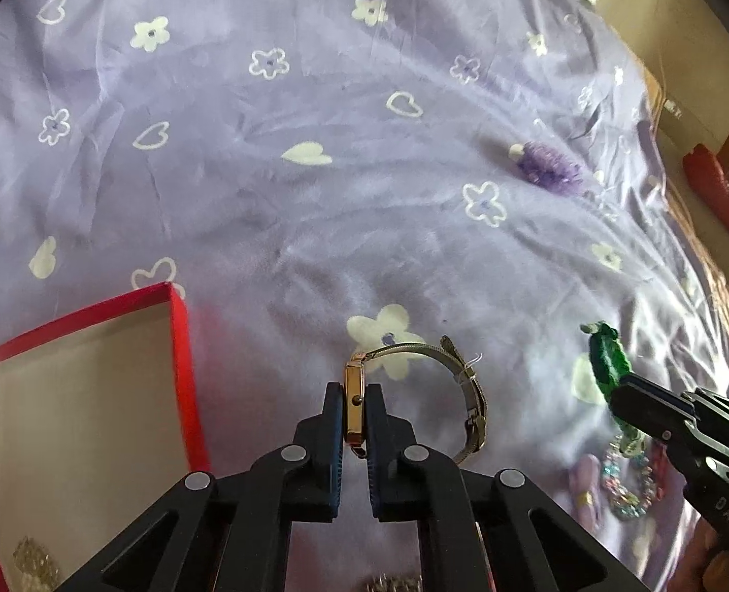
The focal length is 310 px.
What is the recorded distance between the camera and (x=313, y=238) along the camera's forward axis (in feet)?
0.603

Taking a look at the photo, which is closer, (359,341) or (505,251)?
(359,341)

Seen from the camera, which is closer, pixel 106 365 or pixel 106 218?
pixel 106 365

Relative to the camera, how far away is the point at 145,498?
98mm

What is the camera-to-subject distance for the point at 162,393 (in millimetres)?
128

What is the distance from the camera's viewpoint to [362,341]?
0.160m

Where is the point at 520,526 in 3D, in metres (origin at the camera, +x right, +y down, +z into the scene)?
(0.034, 0.048, 0.047)

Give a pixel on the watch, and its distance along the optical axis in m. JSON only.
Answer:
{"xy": [354, 401], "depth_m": 0.107}

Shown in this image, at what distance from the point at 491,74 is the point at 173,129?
1.256 ft

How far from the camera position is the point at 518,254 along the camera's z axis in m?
0.209

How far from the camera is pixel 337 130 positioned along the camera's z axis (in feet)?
0.788

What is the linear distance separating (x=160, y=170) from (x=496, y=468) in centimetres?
29.7

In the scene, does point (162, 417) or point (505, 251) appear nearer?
point (162, 417)

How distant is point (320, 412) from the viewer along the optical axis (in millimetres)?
140

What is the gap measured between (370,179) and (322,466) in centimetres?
19.2

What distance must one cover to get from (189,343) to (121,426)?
61mm

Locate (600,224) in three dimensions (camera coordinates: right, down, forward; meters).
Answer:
(0.262, -0.082, 0.268)

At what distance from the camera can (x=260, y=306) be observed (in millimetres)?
162
